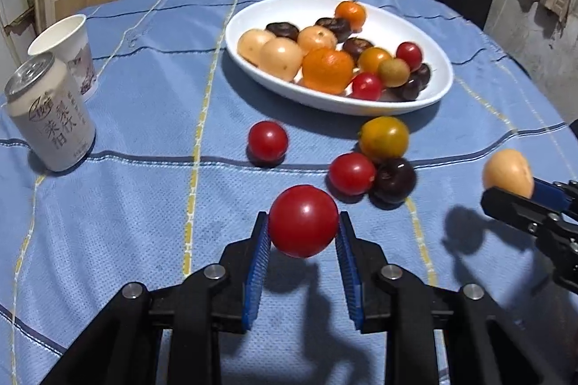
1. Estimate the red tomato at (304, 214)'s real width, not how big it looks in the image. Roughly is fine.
roughly 0.03 m
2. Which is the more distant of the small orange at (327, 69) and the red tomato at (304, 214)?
the small orange
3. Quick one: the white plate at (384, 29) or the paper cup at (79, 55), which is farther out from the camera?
the white plate
